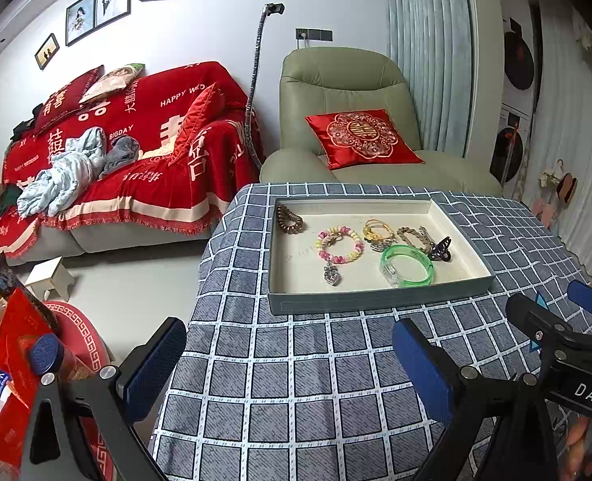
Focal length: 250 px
Query: So how far is the spot at pixel 477,278 from the spot at pixel 210,74?
A. 3.577 meters B. 1.579 meters C. 2.376 meters
Result: B. 1.579 meters
Query: how far apart the spot at pixel 213,59 and the spot at pixel 136,156
A. 0.832 meters B. 0.576 meters
Result: A. 0.832 meters
Query: Tell me if the spot at pixel 241,371 is nearer to the camera than 0.13 meters.
A. No B. Yes
Result: A. No
